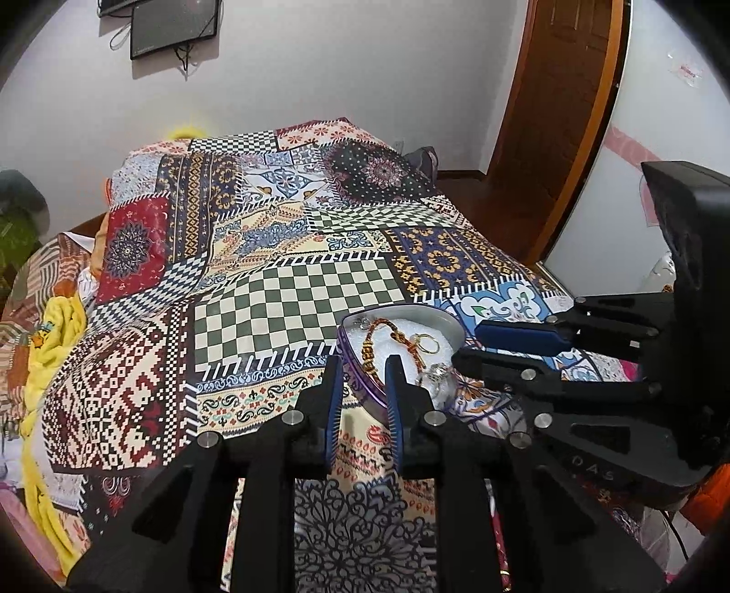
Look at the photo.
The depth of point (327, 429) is 78 mm.
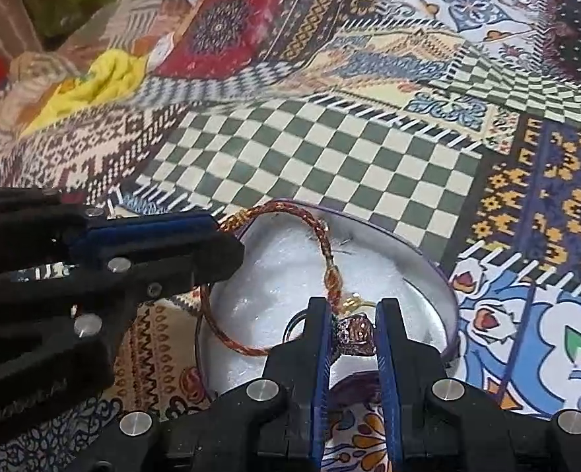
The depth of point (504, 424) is 62 mm.
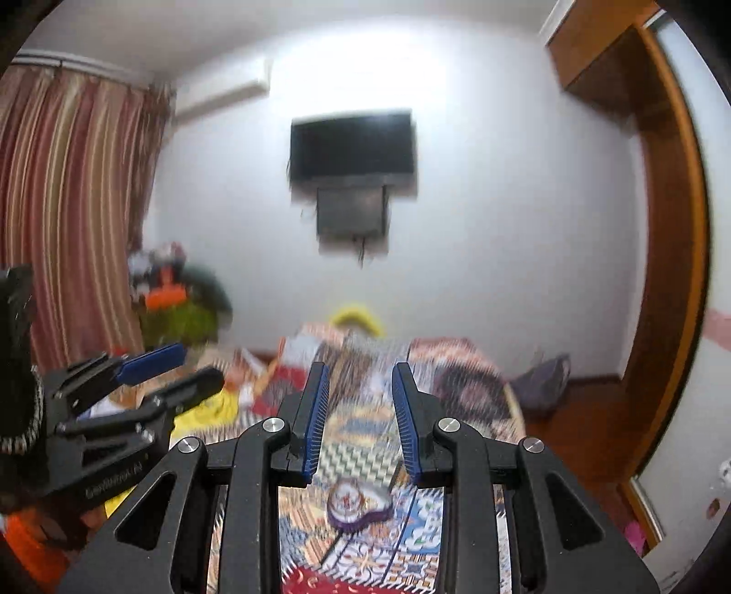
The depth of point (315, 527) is 311 mm.
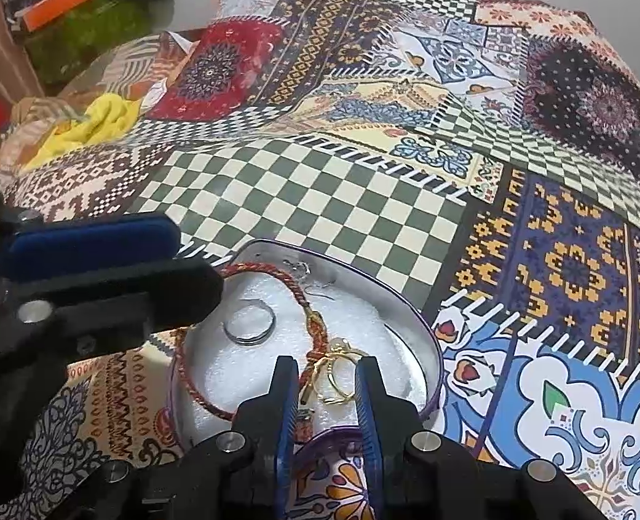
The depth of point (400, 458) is 73 mm.
